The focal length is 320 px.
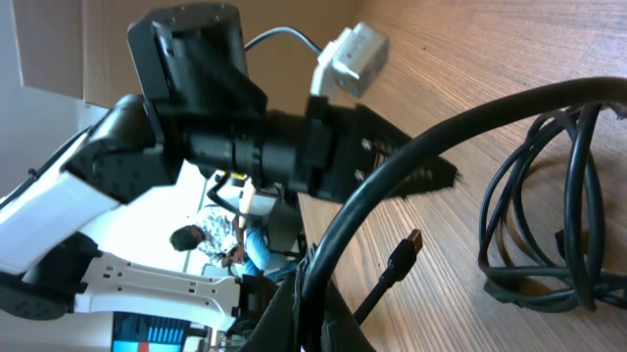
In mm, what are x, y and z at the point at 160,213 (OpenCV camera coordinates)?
(-1310, 335, 2762)

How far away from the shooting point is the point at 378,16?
62.1cm

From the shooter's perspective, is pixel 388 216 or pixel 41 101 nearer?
pixel 388 216

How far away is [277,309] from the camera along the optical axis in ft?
0.23

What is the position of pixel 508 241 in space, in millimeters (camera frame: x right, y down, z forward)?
(165, 55, 261)

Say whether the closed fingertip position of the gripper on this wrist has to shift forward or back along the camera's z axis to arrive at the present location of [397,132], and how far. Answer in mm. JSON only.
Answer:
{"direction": "forward", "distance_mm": 113}

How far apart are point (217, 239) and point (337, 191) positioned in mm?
2595

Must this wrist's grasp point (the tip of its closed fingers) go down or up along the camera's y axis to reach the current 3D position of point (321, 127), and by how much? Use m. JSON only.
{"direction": "up", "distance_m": 0.065}

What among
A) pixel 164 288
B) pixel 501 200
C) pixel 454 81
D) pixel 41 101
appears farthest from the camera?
pixel 41 101

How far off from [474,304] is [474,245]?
0.169 ft

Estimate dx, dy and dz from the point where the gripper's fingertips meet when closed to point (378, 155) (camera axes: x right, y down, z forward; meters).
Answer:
(0.046, -0.048, 0.119)

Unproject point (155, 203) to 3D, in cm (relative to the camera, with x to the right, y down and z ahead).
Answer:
(-133.9, 24.7, 273.2)

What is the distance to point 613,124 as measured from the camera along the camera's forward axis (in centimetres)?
21.1

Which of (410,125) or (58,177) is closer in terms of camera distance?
(58,177)

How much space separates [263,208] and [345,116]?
2.45m

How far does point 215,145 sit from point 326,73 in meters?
0.10

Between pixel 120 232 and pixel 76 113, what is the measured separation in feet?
3.45

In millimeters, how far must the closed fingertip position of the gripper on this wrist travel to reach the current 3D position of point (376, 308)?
358

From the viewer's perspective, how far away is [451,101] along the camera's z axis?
0.37 metres

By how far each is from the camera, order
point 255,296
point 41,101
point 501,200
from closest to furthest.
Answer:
point 501,200, point 255,296, point 41,101

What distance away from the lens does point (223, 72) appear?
21.2cm

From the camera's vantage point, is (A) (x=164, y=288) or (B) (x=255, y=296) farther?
(B) (x=255, y=296)

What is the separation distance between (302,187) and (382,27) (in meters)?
0.49

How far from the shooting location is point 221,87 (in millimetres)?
217

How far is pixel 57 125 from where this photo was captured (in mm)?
2289

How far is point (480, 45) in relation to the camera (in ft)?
1.12

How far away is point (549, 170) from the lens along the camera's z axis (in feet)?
0.80
